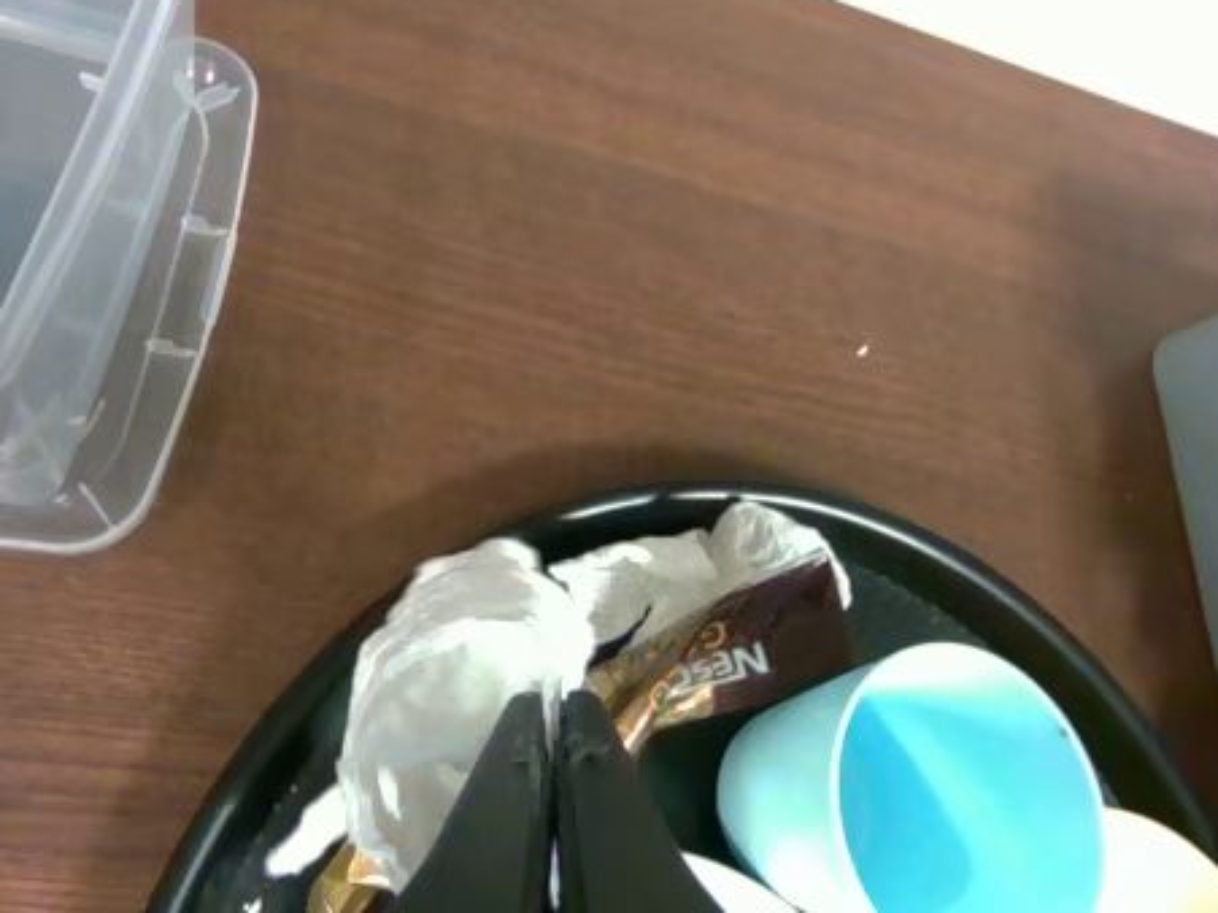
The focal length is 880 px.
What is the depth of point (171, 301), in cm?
28.7
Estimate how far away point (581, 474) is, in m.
0.310
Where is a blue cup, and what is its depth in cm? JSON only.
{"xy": [906, 781], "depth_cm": 26.0}
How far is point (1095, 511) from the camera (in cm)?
37.2
